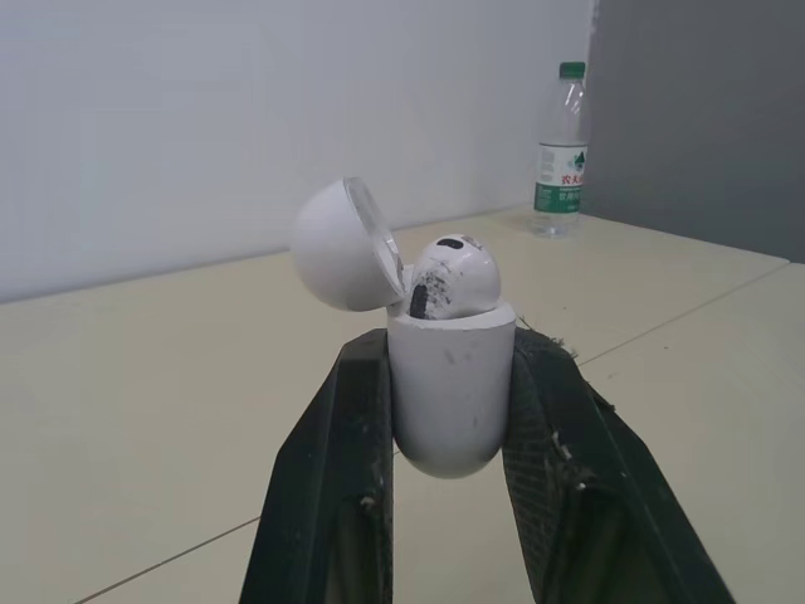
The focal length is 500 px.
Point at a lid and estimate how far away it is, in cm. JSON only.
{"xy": [345, 254], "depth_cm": 7.2}
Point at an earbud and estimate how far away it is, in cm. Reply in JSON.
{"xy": [457, 277], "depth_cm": 7.5}
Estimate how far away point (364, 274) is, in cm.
7.3
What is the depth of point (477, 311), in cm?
7.7
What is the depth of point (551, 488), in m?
0.064
